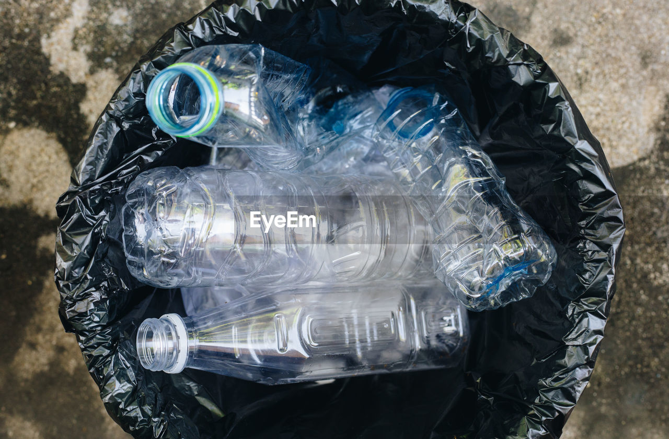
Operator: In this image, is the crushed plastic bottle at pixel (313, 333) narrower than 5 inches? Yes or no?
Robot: yes
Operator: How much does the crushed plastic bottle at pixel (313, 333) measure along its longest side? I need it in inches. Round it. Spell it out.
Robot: nine inches
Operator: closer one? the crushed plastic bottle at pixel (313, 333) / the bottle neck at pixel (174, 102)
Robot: the bottle neck
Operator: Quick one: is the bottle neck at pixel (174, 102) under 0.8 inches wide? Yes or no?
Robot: no
